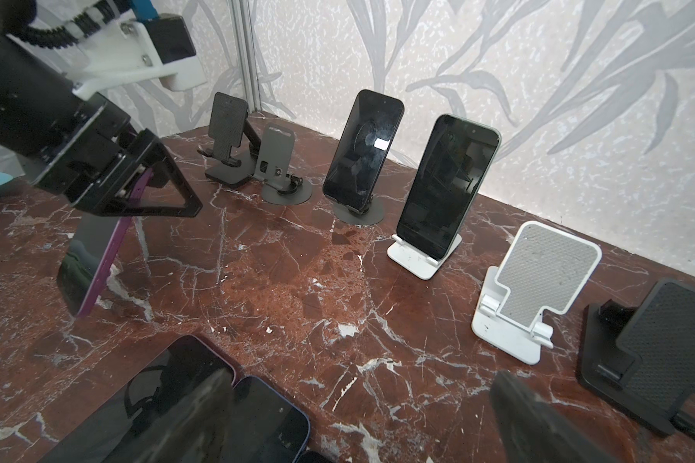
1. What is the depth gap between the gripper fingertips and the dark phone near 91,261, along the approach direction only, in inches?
about 5 in
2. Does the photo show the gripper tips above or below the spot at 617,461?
above
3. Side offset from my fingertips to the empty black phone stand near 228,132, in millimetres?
left: 212 mm
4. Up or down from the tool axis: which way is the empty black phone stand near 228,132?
up
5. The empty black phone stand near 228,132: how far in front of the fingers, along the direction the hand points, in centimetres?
about 37 cm
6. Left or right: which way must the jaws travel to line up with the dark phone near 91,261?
left
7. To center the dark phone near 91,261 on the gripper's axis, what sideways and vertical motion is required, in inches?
left: 9 in, down: 1 in
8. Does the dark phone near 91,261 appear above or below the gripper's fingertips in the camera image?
above
